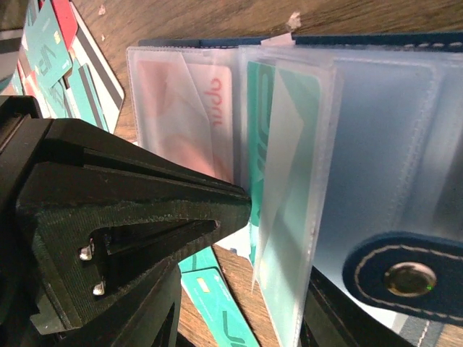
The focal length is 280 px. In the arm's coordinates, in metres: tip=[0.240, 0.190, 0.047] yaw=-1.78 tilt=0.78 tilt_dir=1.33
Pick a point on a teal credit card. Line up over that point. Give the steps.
Teal credit card: at (210, 294)
Going straight down, the gripper lands at: (263, 254)
Error right in the image: about -0.059 m
Error up in the image: about -0.082 m
Image right, in the arm's axes = (cos(yaw), sin(yaw)) = (cos(-1.78), sin(-1.78)) = (-0.208, -0.978)
Image up, in the arm's axes = (-sin(yaw), cos(yaw)) = (0.978, -0.208)
Move = error right * image right + error up * image up = -0.059 * (-0.208, -0.978) + (-0.082) * (0.978, -0.208) = (-0.068, 0.075) m
Target = tip + move = (0.240, 0.190) + (-0.068, 0.075) = (0.172, 0.265) m
Length of the move = sqrt((-0.068)^2 + 0.075^2) = 0.101 m
Lined up to begin with (within 0.02 m)? 0.101 >= 0.02, so no
